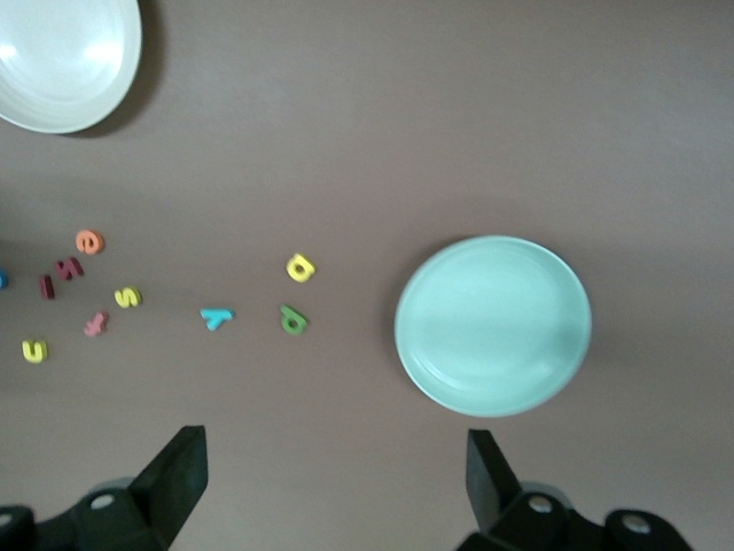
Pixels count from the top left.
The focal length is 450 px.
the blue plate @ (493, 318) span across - 0.201 metres
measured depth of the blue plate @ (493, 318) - 0.477 metres
